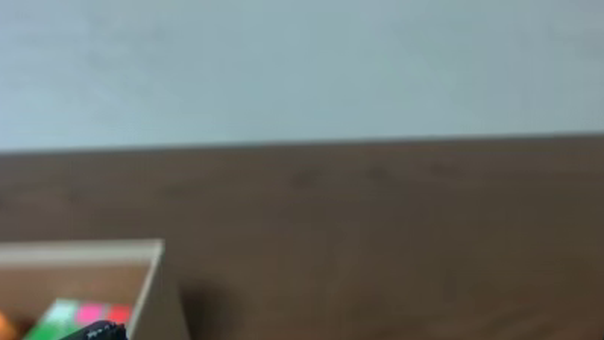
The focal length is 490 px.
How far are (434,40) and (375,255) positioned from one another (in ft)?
0.899

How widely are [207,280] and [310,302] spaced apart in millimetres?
93

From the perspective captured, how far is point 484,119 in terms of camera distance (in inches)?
23.87

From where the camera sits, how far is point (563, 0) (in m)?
0.532

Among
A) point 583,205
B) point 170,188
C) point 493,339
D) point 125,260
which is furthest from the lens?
point 170,188

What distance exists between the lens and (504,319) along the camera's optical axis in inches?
14.14

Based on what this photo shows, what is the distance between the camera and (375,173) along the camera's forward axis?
1.820ft

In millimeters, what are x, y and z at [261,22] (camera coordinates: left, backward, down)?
(43, -560, -164)

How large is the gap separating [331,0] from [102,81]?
0.284 metres

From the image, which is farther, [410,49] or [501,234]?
[410,49]

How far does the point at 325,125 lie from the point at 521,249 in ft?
0.941

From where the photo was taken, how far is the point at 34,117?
63.2cm

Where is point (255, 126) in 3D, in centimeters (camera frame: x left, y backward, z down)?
(5.5, -62.5, -5.3)

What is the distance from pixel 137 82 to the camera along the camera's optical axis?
604 millimetres

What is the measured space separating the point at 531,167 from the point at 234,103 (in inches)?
14.19

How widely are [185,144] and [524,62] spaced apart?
1.404 ft

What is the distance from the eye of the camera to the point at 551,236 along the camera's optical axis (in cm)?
43.9

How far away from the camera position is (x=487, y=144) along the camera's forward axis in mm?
597

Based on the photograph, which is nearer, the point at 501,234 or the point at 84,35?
the point at 501,234

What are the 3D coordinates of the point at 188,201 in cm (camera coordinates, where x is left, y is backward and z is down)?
(11.6, -52.9, 3.3)

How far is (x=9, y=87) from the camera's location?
615 millimetres

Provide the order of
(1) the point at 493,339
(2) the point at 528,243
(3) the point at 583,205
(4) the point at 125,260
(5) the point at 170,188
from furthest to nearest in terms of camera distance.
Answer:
(5) the point at 170,188 > (3) the point at 583,205 > (2) the point at 528,243 > (1) the point at 493,339 > (4) the point at 125,260

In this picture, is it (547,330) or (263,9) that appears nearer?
(547,330)
